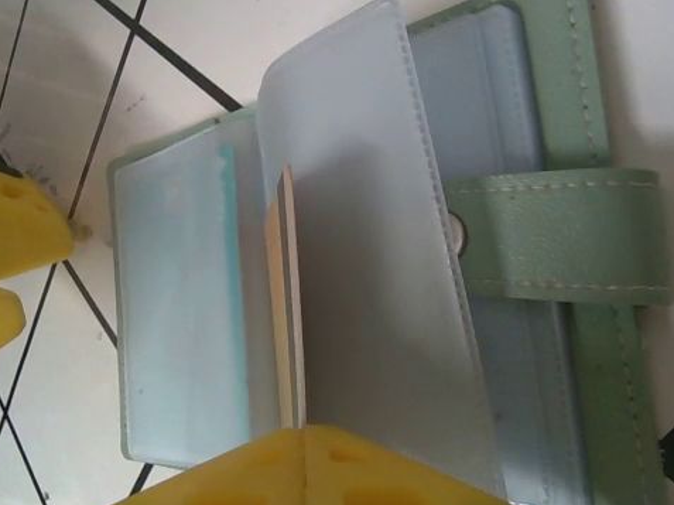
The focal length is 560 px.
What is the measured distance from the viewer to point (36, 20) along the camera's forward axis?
9.78 inches

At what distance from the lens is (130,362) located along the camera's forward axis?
17.8cm

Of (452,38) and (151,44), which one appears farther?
(151,44)

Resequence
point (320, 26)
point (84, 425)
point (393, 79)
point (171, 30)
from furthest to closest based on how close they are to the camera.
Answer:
point (84, 425) → point (171, 30) → point (320, 26) → point (393, 79)

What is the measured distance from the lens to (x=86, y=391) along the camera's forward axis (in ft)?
0.71

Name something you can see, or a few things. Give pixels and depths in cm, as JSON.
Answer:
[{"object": "card holder", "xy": [577, 262], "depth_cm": 9.4}]

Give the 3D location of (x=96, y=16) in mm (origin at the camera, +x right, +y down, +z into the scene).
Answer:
(-95, -94, 213)

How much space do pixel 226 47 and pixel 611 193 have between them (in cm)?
11.8

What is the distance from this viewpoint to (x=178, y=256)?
0.16 meters

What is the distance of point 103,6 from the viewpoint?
0.688 ft

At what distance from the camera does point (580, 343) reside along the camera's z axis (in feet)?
0.33

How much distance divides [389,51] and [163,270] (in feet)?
0.33

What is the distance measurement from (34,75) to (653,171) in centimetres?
25.6

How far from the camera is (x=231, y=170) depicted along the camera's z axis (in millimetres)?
150

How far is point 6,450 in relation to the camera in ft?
0.88

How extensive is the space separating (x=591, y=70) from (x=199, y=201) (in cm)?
10.2

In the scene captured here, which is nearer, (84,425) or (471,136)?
(471,136)

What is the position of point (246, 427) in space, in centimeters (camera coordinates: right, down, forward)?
(-2.4, 4.5, 14.3)
